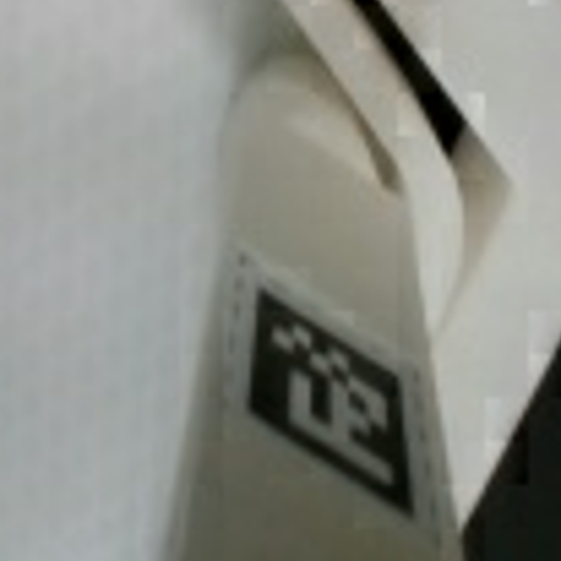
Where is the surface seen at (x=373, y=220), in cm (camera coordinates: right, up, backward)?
(1.6, 0.6, -14.4)

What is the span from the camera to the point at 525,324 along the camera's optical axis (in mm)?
171

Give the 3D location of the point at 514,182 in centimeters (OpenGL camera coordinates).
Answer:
(4.5, 1.1, -16.5)

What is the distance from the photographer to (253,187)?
5.21 inches

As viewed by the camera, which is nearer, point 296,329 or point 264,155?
point 296,329

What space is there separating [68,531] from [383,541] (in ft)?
0.42

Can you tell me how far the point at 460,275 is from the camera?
0.17 metres

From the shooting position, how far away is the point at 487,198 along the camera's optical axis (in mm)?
167

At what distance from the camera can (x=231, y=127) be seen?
17.0 centimetres

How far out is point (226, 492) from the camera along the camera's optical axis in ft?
0.27

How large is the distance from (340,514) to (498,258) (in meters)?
0.09

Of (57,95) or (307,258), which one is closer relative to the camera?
(307,258)

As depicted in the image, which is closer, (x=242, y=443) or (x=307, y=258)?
(x=242, y=443)

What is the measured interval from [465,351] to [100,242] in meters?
0.08

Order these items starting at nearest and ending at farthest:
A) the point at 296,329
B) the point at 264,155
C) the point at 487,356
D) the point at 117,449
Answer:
1. the point at 296,329
2. the point at 264,155
3. the point at 487,356
4. the point at 117,449

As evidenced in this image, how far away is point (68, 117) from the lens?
18.2 cm

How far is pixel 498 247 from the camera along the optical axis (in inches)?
6.60

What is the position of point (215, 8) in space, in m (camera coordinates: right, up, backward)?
(-0.014, 0.032, -0.180)

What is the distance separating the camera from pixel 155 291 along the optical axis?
192mm

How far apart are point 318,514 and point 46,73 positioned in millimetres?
112

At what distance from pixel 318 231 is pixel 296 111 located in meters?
0.03

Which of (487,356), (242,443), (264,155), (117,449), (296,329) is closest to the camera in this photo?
(242,443)
